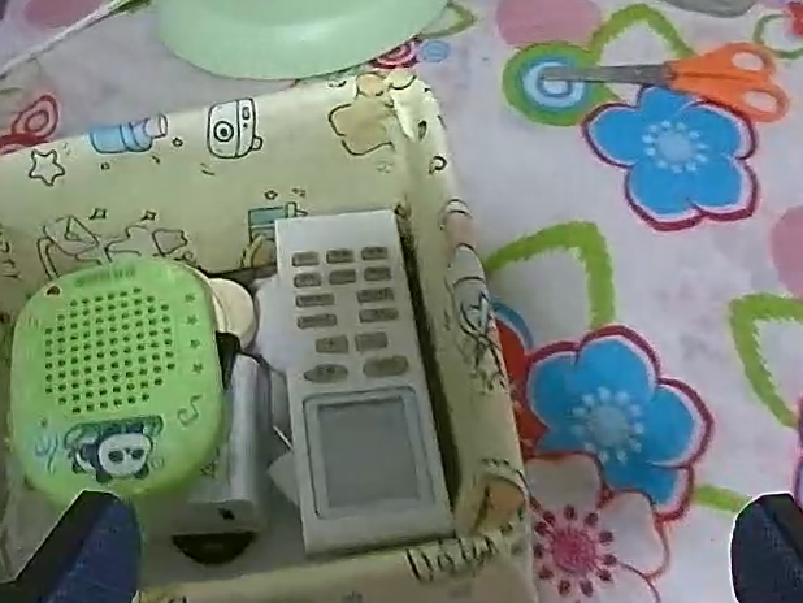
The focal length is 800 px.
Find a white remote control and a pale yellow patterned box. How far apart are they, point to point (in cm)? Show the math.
White remote control: pixel (372, 482), depth ≈ 23.3 cm
Pale yellow patterned box: pixel (198, 189), depth ≈ 26.7 cm
Difference in the image plane ≈ 11.2 cm
Depth difference = 26.7 − 23.3 = 3.4 cm
Straight-line distance = √(difference in the image plane² + depth difference²) = √(11.2² + 3.4²) = 11.7 cm
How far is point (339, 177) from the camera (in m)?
0.276
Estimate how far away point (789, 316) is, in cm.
31.7
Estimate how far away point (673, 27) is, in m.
0.408
